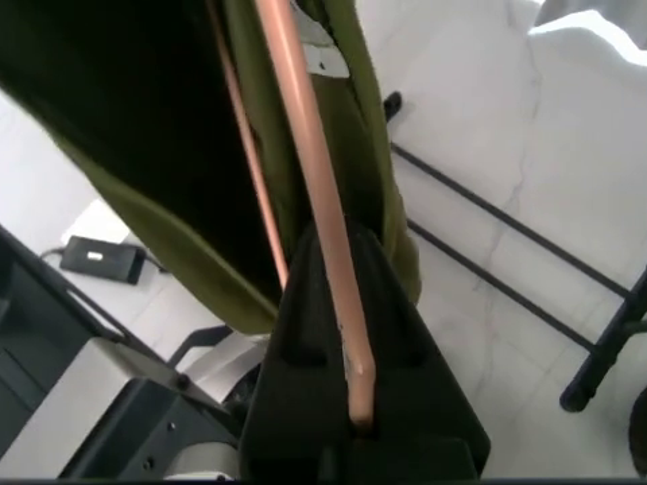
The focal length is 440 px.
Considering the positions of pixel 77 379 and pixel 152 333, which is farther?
pixel 152 333

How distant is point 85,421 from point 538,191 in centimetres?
104.6

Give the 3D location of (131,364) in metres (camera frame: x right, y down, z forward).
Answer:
(-0.156, 0.099, 0.342)

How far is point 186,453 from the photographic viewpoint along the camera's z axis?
0.333m

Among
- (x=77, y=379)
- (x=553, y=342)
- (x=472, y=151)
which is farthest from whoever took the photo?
(x=472, y=151)

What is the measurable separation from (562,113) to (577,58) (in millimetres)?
156

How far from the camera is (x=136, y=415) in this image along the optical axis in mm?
336

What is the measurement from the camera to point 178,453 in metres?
0.339

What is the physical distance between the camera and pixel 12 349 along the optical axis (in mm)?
356

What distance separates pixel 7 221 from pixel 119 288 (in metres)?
0.443

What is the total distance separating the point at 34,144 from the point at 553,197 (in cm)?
145.0

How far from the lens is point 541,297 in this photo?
100.1cm

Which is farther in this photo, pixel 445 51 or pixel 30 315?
pixel 445 51

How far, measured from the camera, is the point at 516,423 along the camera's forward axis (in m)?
0.936

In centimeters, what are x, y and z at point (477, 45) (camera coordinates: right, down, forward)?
(40.6, -52.3, 117.2)

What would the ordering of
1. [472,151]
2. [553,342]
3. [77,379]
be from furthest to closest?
[472,151] > [553,342] > [77,379]

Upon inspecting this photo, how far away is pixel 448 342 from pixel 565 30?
0.855 meters

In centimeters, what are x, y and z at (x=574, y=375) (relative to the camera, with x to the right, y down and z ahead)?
(53.3, 28.3, 95.1)

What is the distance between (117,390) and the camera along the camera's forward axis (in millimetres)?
328

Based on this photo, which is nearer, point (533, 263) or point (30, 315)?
point (30, 315)

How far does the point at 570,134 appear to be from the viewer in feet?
3.564

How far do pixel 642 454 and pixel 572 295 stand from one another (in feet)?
1.058

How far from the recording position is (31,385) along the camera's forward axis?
34.7cm
